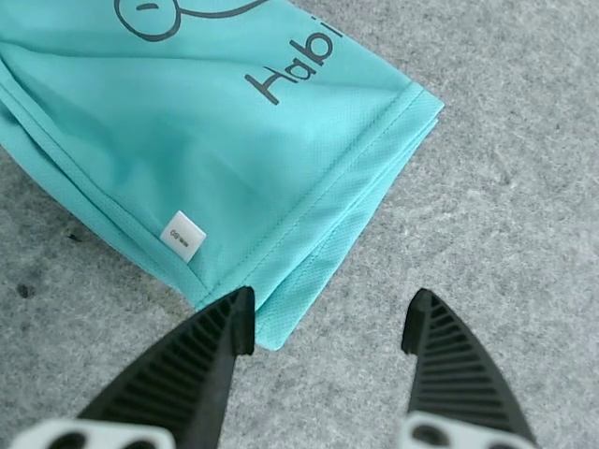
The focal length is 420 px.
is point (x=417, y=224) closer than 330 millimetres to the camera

Yes

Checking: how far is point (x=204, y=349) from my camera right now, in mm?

101

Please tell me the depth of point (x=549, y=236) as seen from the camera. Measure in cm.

22.0

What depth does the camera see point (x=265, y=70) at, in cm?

18.8

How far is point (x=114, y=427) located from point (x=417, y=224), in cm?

16.5

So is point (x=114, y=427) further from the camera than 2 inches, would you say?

Yes

